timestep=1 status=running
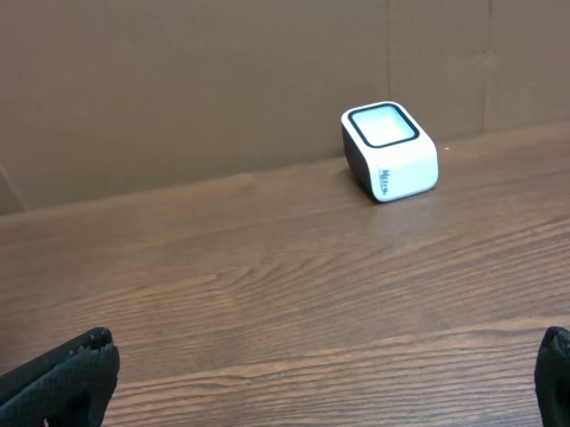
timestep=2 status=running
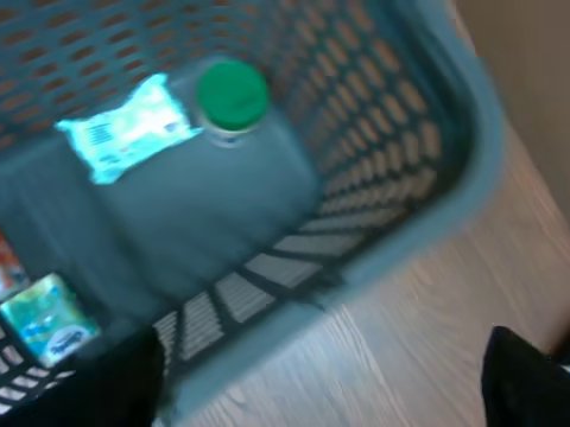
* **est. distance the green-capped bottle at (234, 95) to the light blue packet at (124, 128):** 12.2 cm
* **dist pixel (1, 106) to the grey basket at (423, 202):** 35.6 cm
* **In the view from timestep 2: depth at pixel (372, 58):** 28.9 cm
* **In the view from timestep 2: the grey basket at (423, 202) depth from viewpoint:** 23.5 cm
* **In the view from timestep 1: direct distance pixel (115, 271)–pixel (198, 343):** 17.8 cm
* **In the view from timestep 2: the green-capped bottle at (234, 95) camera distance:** 37.7 cm
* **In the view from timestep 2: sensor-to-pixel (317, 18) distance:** 31.8 cm
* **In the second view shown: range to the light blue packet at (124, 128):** 40.4 cm
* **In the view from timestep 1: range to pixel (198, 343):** 33.0 cm
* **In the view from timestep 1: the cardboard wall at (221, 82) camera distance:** 58.3 cm
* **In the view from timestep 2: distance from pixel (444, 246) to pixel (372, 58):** 33.2 cm
